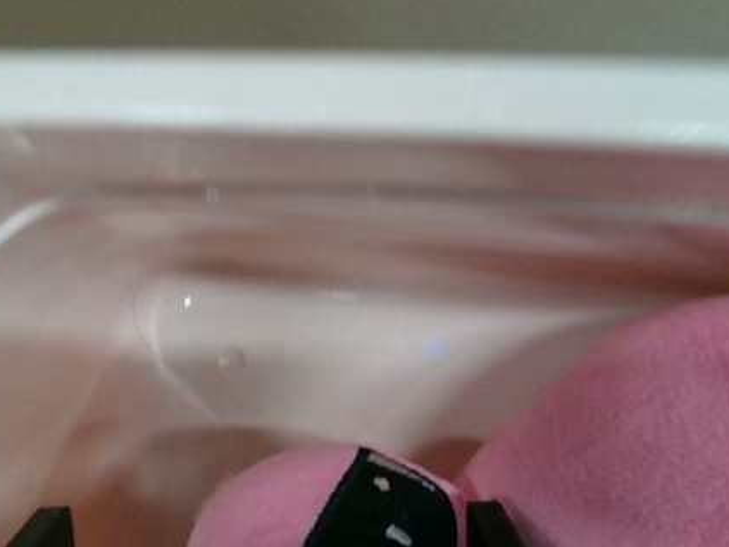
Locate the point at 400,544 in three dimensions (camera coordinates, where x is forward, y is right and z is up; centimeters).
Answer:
(14.5, 0.8, -5.9)

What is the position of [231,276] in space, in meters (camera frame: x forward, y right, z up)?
(0.238, -0.048, -0.001)

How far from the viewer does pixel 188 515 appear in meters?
0.234

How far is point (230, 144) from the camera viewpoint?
10.6 cm

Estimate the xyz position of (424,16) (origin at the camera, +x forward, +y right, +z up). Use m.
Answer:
(0.245, 0.022, 0.094)

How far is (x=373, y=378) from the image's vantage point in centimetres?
23.3

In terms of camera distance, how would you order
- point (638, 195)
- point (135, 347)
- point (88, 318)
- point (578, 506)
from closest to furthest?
point (638, 195) < point (578, 506) < point (88, 318) < point (135, 347)

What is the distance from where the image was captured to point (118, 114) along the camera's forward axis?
0.099 metres

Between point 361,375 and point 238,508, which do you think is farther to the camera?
point 361,375

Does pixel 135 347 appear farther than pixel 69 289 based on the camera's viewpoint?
Yes

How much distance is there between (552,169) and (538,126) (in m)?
0.018

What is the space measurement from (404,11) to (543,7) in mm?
49

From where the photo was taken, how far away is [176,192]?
153 mm

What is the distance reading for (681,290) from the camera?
21.2cm

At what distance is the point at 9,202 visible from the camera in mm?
136

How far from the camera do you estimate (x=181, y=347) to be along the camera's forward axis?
9.30 inches

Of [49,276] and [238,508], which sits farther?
[49,276]

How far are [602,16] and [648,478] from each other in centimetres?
16.3

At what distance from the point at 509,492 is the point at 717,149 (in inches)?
3.76

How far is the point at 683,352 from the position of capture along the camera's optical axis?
15.6cm

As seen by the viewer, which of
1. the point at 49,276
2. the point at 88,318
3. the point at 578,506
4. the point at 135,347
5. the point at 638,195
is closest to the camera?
the point at 638,195

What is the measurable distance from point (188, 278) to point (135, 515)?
87mm

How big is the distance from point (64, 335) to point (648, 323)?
0.162 meters
